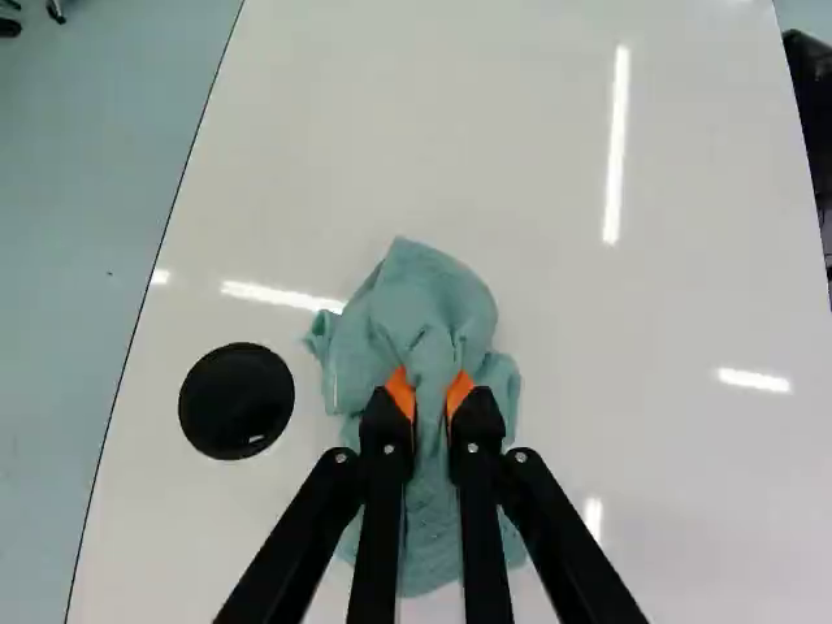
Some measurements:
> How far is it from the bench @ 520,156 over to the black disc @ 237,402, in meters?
around 0.325 meters
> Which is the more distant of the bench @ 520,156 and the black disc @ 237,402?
the bench
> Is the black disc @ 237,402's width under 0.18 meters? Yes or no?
yes
